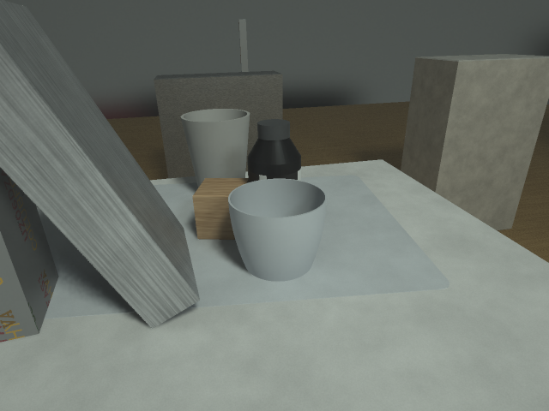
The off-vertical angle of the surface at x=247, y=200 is 4 deg.
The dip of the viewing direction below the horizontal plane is 25 deg.
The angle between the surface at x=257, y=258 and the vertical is 12 deg.
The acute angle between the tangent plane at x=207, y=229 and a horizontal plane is 90 deg.
